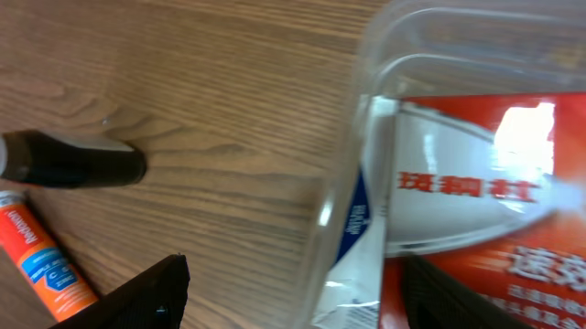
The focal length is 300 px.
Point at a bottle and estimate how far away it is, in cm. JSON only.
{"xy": [48, 159], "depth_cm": 17.3}
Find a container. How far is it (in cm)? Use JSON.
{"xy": [446, 47], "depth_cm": 18.5}
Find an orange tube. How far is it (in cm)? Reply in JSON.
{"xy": [66, 293], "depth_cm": 23.0}
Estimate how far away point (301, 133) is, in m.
0.208
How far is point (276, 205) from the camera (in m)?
0.212
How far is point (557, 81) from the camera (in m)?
0.168
